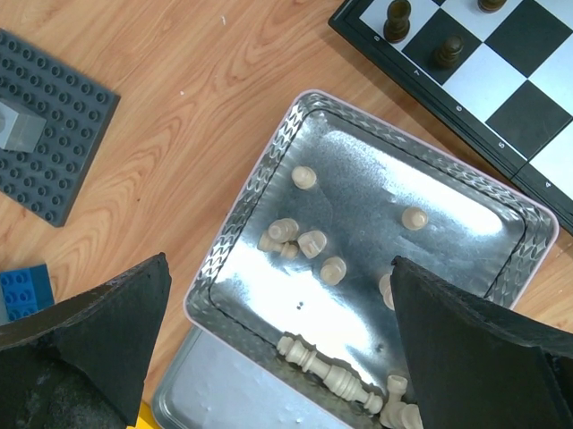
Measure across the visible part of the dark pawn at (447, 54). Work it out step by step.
Real size ≈ 2.1 cm
Edges: (437, 64), (462, 40)
Apparent size = √((462 - 437)² + (64 - 40)²) = 35 px
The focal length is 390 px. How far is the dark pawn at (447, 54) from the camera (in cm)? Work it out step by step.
Distance from the camera = focal length · real size / apparent size = 390 · 2.1 / 35 = 23.4 cm
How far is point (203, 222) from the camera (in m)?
0.32
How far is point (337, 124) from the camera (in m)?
0.28
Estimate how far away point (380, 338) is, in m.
0.28
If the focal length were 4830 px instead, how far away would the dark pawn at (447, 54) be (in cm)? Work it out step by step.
Distance from the camera = focal length · real size / apparent size = 4830 · 2.1 / 35 = 289.8 cm
